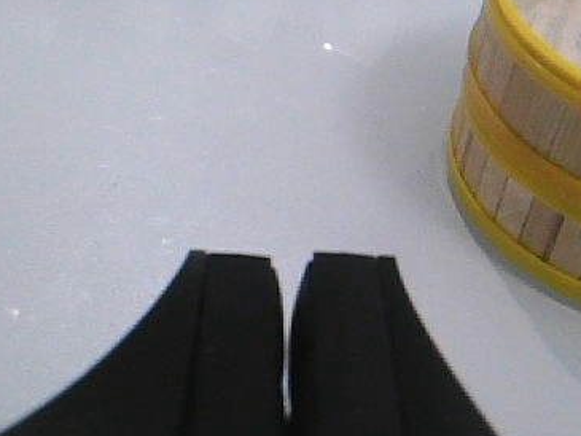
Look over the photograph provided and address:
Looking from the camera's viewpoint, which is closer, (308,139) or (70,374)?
(70,374)

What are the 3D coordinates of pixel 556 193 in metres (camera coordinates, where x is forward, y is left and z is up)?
(0.383, -0.130, 0.012)

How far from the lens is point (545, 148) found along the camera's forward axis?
0.376 metres

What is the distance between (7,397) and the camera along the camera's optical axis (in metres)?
0.373

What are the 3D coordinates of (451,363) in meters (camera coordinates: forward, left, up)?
(0.393, -0.079, -0.071)

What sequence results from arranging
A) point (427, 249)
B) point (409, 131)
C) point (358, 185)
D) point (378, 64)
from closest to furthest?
point (427, 249) → point (358, 185) → point (409, 131) → point (378, 64)

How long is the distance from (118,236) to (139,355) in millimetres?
357

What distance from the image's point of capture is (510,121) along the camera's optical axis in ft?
1.287

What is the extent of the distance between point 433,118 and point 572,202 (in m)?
0.153

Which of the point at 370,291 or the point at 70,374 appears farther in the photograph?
the point at 70,374

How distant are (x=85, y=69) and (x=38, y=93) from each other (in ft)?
0.122

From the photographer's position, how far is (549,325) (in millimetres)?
410

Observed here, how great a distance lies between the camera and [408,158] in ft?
1.603

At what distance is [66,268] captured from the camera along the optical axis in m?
0.423

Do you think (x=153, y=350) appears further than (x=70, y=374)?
No

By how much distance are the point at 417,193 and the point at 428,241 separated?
37 mm

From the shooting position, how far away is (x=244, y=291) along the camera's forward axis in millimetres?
106

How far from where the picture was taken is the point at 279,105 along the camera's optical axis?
0.518m

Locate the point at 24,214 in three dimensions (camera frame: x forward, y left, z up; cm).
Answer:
(44.6, 15.1, 0.3)

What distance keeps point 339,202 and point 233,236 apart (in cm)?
6.7

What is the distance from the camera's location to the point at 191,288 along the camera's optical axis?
0.105 m

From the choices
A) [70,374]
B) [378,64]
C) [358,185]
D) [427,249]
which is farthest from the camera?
[378,64]

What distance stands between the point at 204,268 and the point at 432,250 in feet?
1.118
